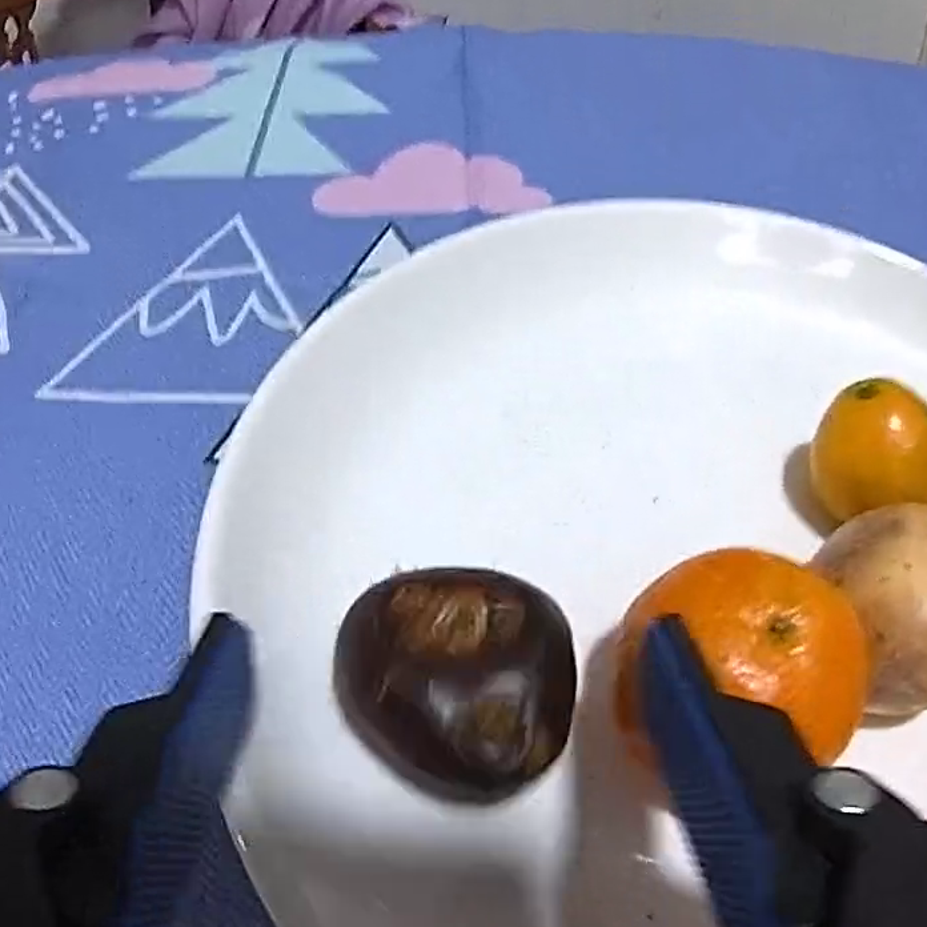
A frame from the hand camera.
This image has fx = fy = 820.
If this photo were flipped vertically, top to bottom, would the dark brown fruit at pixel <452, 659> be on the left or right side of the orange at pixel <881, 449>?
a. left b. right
a. left
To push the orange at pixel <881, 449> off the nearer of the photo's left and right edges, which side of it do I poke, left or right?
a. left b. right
a. left
